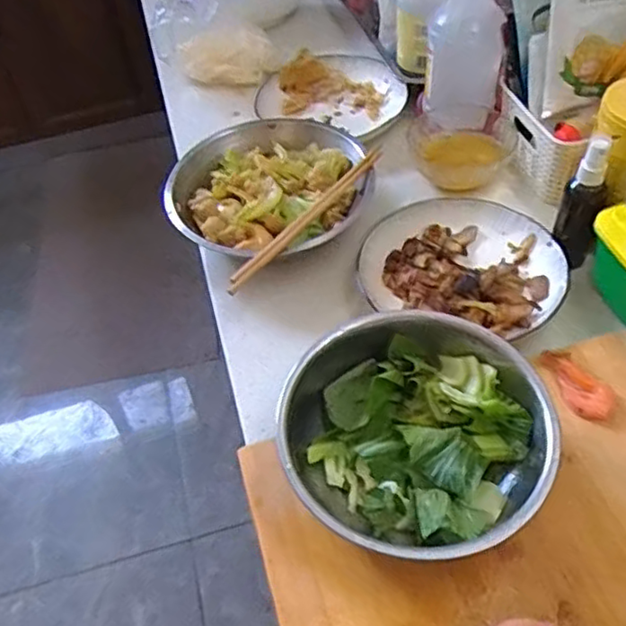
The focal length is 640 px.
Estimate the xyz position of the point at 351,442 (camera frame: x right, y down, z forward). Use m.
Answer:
(0.031, 0.103, 0.513)

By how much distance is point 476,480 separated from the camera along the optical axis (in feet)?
1.561

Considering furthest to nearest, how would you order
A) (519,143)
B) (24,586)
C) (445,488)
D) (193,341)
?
(193,341) → (24,586) → (519,143) → (445,488)

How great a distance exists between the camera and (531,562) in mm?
464

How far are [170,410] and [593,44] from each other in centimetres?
117.4

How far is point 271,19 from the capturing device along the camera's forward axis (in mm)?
1019

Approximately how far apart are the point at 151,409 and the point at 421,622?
1174mm

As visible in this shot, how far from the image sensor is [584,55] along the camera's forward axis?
25.94 inches

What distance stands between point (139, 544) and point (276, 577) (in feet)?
3.003

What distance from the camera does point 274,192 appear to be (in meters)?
0.712

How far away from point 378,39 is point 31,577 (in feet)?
3.851

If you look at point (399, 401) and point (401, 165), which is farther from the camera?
point (401, 165)

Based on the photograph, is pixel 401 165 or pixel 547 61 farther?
pixel 401 165

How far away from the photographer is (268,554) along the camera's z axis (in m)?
0.481

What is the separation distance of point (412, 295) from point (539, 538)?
25.5 centimetres

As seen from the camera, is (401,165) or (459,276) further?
(401,165)

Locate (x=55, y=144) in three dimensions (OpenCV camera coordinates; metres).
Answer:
(-0.836, -0.548, 2.045)

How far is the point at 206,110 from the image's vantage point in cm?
96.8

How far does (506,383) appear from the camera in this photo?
1.676ft

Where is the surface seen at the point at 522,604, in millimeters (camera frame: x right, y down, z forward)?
(145, 203, 451)

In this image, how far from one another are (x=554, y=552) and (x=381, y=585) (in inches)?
4.98

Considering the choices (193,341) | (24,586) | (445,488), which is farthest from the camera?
(193,341)

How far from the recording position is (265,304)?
0.662 meters
